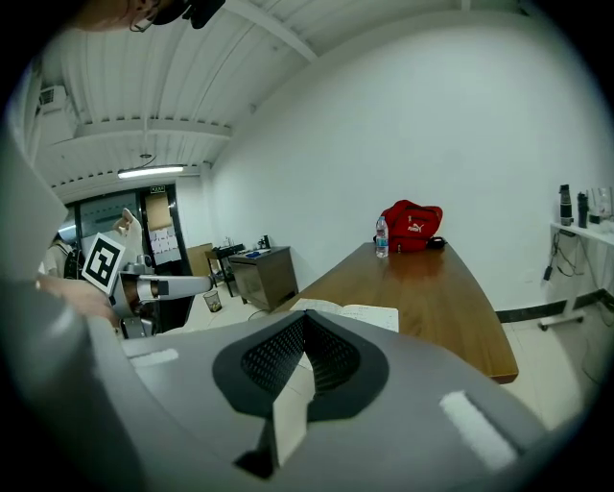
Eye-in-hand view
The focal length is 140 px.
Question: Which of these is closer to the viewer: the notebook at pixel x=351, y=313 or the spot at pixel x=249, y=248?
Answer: The notebook at pixel x=351, y=313.

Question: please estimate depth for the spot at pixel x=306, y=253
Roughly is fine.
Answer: 1.6 meters.

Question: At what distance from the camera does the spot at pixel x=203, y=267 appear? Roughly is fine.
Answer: 3.0 meters.

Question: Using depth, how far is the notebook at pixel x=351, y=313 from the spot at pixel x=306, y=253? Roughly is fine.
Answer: 1.2 meters.

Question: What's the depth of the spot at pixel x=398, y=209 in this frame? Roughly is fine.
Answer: 0.8 meters.

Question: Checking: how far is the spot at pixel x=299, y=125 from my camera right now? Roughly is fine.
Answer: 1.2 meters.

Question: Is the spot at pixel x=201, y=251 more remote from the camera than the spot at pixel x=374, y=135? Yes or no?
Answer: Yes.

